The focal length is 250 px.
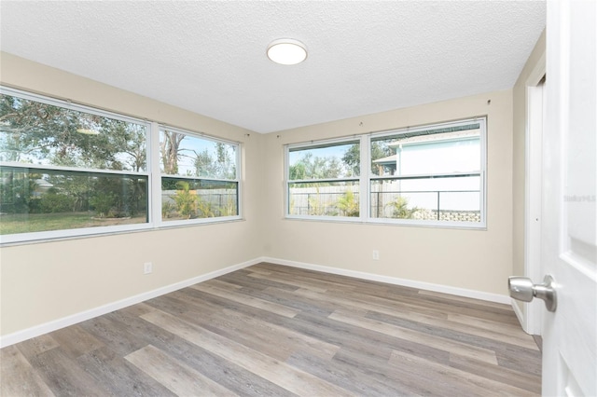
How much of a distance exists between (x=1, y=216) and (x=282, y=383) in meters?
2.66

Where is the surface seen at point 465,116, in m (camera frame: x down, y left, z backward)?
(-0.97, -1.98, -3.00)

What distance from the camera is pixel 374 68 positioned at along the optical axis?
2332mm

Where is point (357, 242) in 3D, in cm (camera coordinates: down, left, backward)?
(66, -88, -374)

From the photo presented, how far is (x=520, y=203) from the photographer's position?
2441 millimetres

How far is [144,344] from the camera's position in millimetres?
2068

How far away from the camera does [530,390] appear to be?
1566 mm

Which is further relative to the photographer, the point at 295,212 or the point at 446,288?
the point at 295,212

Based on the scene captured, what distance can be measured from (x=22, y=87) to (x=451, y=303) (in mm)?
4660

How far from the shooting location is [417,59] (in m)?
2.18

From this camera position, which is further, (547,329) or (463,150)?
(463,150)

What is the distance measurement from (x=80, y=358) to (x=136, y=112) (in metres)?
2.43

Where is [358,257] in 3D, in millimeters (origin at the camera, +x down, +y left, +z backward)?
(875, -889, -3727)

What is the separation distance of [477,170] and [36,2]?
414 centimetres

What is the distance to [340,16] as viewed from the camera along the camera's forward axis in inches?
66.0

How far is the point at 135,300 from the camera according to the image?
9.34ft

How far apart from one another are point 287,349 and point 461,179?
9.16ft

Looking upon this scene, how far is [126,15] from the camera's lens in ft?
5.49

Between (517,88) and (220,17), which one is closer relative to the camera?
(220,17)

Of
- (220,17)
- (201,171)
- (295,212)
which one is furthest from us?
(295,212)

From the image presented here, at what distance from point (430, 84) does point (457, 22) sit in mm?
972

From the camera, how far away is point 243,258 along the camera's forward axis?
432cm

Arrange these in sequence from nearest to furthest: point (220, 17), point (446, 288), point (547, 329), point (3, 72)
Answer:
point (547, 329), point (220, 17), point (3, 72), point (446, 288)
